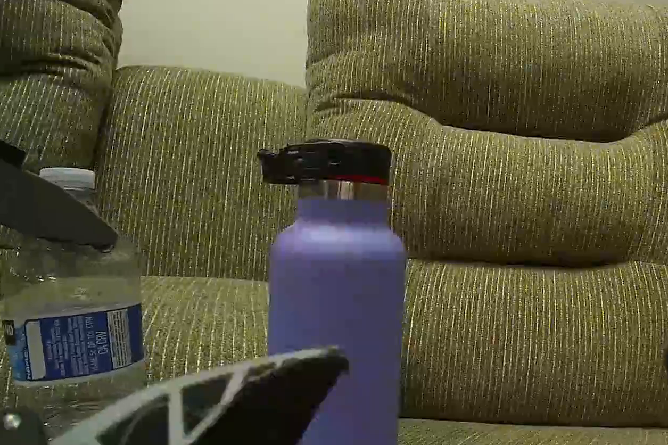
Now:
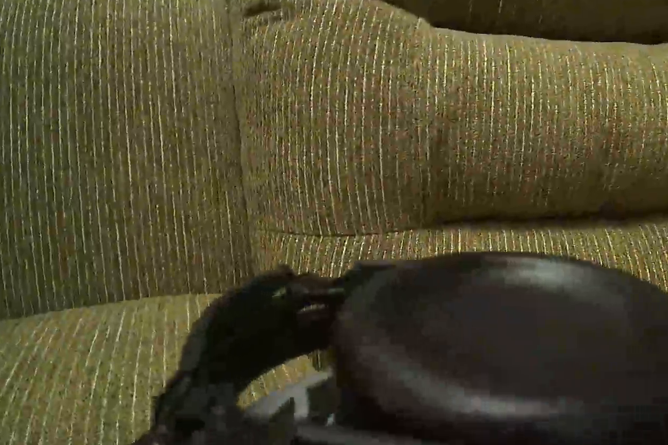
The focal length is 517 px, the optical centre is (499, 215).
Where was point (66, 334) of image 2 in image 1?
[172, 288]
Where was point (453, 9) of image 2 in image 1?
[456, 113]
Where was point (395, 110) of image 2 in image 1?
[405, 175]
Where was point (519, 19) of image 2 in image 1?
[501, 122]
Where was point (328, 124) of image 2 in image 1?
hidden
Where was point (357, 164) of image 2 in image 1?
hidden
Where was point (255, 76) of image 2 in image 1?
hidden
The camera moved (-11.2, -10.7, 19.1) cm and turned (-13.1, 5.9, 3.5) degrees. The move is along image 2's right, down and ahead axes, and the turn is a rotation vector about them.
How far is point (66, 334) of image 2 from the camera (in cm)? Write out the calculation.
Same point in image 1: (172, 288)
Lens distortion: too large to triangulate
Depth ~ 31.4 cm
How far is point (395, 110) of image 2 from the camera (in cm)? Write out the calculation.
Same point in image 1: (405, 175)
Lens distortion: small
Corrected for the turn = (405, 175) rotated by (13.1, -5.9, -3.5) degrees = (337, 57)
Shift in x = 337 - 395 = -58 px
Pixels from centre = 337 - 499 = -162 px
Depth = (focal length * move right - pixels from centre * move ahead) / shift = (517 * (-11.2) - (-162) * 19.1) / (-58) = (-5790.4 - (-3094.2)) / (-58) = -2696.2 / (-58) = 46.5 cm
